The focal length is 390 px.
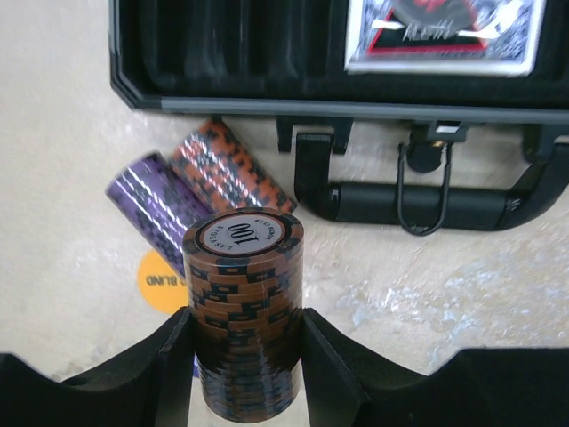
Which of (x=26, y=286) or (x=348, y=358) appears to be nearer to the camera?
(x=348, y=358)

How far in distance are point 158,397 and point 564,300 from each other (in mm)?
262

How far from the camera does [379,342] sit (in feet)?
0.83

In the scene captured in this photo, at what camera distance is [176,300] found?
0.25 metres

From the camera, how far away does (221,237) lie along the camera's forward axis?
0.12 meters

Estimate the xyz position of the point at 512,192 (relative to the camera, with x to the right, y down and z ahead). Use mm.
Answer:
(121, -11, 214)

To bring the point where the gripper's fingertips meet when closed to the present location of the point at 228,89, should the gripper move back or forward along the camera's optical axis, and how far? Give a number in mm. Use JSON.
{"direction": "forward", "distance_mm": 41}

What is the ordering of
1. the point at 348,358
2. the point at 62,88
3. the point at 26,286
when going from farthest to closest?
the point at 26,286
the point at 62,88
the point at 348,358

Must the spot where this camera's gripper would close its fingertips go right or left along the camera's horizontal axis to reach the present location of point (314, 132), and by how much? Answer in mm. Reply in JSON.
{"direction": "right", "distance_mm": 28}

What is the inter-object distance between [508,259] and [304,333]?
178 millimetres

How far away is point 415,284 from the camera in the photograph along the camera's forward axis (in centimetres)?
24.6

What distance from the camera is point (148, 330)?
0.26 m

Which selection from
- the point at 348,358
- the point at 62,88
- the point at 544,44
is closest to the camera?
the point at 348,358

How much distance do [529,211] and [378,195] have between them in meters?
0.08

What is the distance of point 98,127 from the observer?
236mm

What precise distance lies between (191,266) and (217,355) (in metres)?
0.03

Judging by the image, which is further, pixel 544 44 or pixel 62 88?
pixel 62 88

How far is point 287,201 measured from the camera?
0.692 feet

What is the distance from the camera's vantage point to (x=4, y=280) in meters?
0.26

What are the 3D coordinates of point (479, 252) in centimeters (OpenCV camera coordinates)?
(11.7, 2.3, 24.1)

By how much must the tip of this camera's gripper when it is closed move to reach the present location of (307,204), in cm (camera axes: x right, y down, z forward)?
(2.6, -4.3, 7.4)

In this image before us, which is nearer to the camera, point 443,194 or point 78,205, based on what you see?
point 443,194

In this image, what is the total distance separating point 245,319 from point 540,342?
22.5cm

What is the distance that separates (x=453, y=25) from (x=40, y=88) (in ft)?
0.78

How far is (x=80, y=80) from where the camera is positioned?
23.1 cm

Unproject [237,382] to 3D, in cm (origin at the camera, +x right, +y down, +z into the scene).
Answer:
(-1.5, 5.3, 12.0)

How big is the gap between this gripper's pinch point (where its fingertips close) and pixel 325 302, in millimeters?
115
